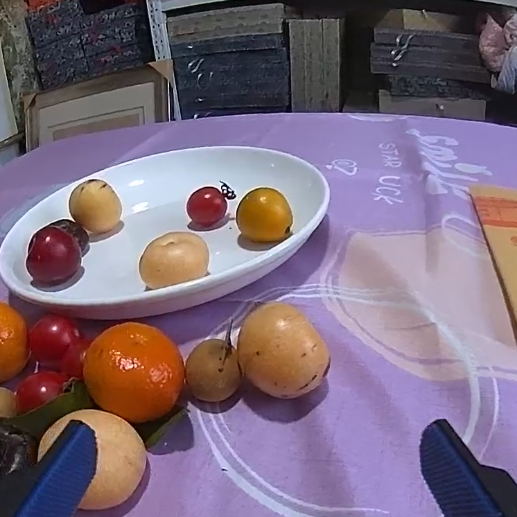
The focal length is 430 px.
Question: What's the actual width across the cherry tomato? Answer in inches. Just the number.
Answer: 1.3

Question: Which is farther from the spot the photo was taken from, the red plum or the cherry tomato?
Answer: cherry tomato

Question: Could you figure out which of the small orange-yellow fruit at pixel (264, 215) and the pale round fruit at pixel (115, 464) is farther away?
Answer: small orange-yellow fruit

